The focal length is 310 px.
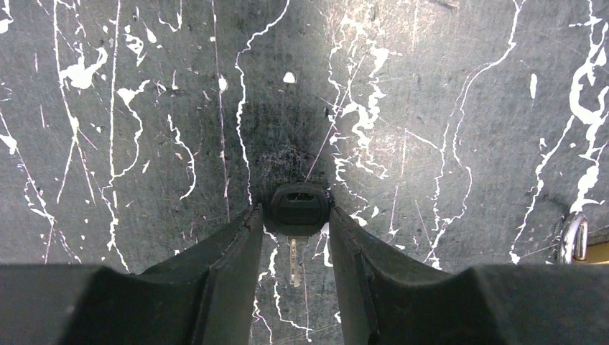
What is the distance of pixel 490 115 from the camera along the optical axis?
0.134 meters

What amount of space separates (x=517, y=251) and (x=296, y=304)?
0.408ft

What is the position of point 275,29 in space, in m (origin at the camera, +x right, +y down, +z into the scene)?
(-0.009, -0.055, 0.117)

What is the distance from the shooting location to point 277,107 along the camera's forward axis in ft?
0.424

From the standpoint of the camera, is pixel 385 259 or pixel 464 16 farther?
pixel 464 16

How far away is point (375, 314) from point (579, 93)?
0.140 metres

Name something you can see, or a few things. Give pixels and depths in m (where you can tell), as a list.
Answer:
- key (296, 208): 0.141 m
- metal ring (575, 238)

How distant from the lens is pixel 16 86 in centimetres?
12.2

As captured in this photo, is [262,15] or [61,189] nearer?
[262,15]

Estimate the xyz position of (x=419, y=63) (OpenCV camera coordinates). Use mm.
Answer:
(48, -45, 124)

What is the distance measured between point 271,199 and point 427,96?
0.270 feet

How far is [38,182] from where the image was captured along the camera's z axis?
0.459ft

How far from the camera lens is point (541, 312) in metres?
0.031

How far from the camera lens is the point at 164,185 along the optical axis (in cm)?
14.2

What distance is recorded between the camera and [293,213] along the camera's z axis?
14.2cm

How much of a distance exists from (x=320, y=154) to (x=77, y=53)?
10.4 centimetres

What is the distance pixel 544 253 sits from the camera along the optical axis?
0.549 ft

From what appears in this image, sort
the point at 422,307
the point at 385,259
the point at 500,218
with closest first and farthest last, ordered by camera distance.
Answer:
the point at 422,307 → the point at 385,259 → the point at 500,218
